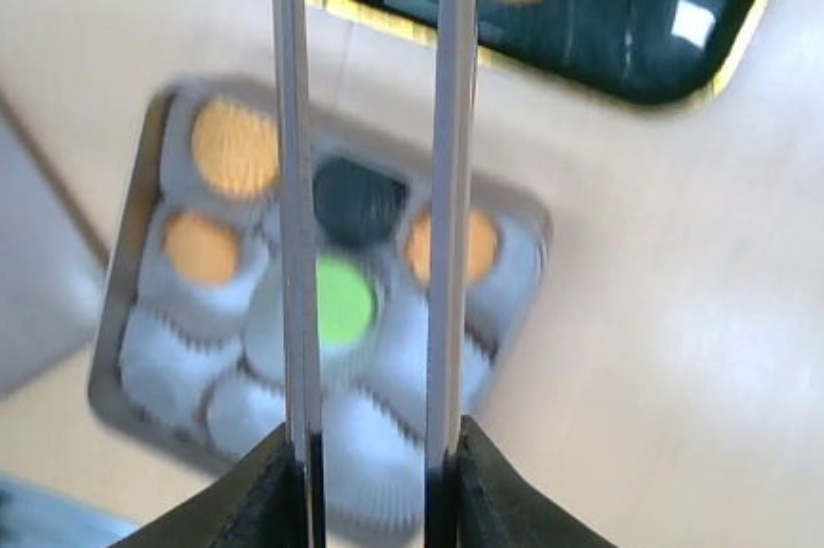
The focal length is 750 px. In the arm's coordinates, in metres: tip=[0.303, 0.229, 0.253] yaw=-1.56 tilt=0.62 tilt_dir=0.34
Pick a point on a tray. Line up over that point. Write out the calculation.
Tray: pixel (187, 358)
Where the gripper would land: (498, 247)
Error right in the picture ≈ -0.159 m
Error up in the picture ≈ -0.059 m
Picture right, in the arm's axes = (cos(yaw), sin(yaw)) = (cos(-1.56), sin(-1.56)) = (0.011, -1.000)
Picture up, in the arm's axes = (-sin(yaw), cos(yaw)) = (1.000, 0.011)
Move = error right · picture right + error up · picture up = -0.159 · (0.011, -1.000) + (-0.059) · (1.000, 0.011) = (-0.061, 0.158) m
Goal = tip + move = (0.303, 0.229) + (-0.061, 0.158) = (0.242, 0.387) m
Length of the move = √((-0.061)² + 0.158²) = 0.169 m
Lined up before the move (within 0.02 m)? 0.169 ≥ 0.02, so no
